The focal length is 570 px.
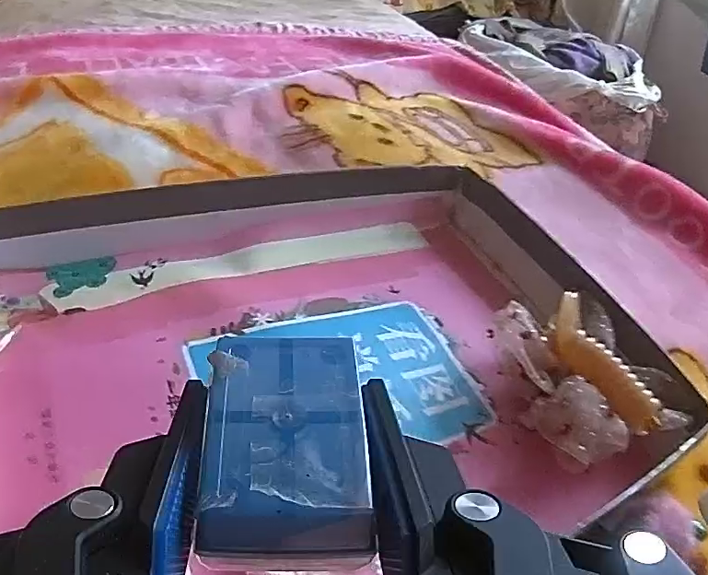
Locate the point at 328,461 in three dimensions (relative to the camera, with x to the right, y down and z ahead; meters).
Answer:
(-0.004, 0.029, 0.091)

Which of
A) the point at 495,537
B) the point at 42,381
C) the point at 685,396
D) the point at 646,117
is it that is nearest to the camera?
the point at 495,537

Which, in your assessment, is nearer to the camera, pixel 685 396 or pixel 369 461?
pixel 369 461

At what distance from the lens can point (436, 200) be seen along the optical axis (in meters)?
0.360

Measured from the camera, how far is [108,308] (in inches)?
9.84

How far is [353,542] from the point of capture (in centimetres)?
8.7

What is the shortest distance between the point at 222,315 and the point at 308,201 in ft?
0.302

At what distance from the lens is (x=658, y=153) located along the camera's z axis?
1548mm

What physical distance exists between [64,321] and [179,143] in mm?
194

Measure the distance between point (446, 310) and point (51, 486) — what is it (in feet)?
0.686

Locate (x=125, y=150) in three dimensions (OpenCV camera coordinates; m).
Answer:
(-0.156, -0.095, 0.361)

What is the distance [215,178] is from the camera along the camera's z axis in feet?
1.212

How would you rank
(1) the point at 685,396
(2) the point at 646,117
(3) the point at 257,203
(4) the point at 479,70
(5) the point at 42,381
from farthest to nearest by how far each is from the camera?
1. (2) the point at 646,117
2. (4) the point at 479,70
3. (3) the point at 257,203
4. (1) the point at 685,396
5. (5) the point at 42,381

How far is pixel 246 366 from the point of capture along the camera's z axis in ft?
0.348

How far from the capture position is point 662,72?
1510 millimetres

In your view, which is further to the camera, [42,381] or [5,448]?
[42,381]

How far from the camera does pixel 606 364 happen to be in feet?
0.765

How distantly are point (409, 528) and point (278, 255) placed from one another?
0.781ft

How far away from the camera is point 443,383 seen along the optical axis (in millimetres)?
258

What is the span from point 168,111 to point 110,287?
0.214 metres

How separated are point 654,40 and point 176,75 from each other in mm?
1662

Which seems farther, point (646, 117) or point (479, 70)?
point (646, 117)

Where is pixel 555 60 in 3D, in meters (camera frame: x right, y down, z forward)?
(0.511, -0.546, 1.259)
